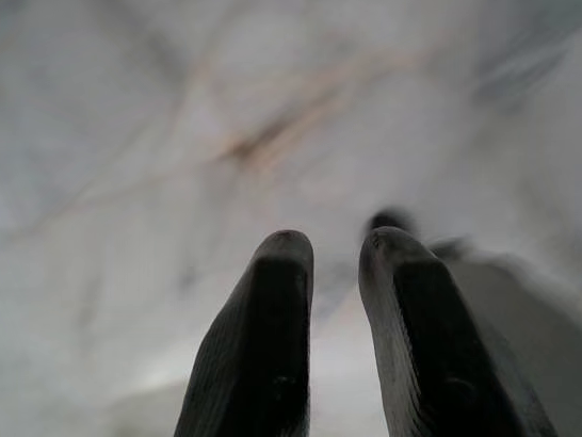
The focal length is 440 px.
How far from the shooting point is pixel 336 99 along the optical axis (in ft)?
2.178

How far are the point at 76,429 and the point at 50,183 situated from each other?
0.459 metres

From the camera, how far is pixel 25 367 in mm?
839

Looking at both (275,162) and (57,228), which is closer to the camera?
(275,162)

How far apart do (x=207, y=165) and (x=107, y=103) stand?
0.255 m

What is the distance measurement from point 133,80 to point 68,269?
1.197 ft

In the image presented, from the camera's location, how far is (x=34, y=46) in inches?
33.21

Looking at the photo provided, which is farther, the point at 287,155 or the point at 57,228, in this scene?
the point at 57,228

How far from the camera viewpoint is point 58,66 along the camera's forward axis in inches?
32.86

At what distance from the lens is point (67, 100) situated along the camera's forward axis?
2.715 feet

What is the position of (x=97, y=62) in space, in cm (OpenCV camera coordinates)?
(-36.1, -29.2, 82.1)

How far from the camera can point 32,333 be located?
0.832 m

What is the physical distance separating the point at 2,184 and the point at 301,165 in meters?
0.588

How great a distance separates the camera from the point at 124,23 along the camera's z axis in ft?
2.671

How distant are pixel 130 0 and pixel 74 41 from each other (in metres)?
0.133

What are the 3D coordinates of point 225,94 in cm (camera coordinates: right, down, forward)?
(-10.8, -20.4, 72.0)

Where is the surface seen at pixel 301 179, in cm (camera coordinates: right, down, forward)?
(1.6, -6.0, 67.3)

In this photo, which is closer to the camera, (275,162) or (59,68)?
(275,162)

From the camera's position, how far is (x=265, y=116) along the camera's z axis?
0.689m

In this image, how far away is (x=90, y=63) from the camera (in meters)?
0.824

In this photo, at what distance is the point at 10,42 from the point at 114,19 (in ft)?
0.710
